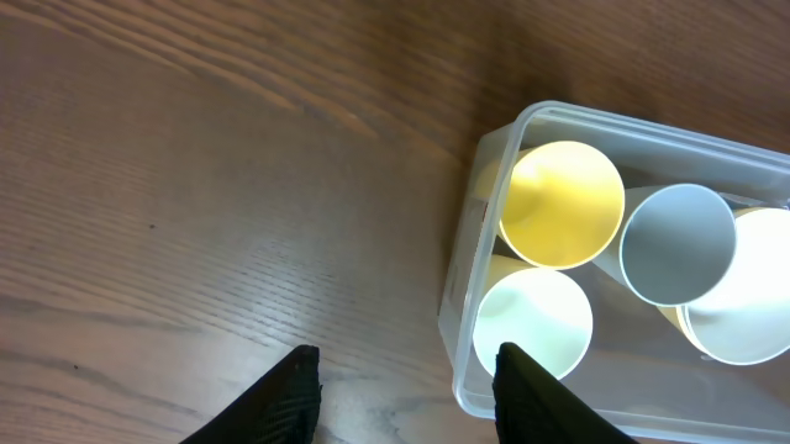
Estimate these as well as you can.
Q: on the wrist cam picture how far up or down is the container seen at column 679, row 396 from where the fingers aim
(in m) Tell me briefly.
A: Around 0.235 meters down, I think.
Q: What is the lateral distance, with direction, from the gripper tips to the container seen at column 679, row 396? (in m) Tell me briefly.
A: Something like 0.261 meters to the right.
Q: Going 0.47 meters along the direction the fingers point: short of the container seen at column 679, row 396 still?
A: nope
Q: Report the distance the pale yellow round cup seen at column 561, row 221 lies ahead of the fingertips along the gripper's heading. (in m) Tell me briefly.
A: Still 0.181 meters.
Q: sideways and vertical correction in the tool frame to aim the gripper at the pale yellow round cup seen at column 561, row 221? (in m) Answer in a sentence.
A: Shift 0.113 meters to the right and 0.050 meters down.
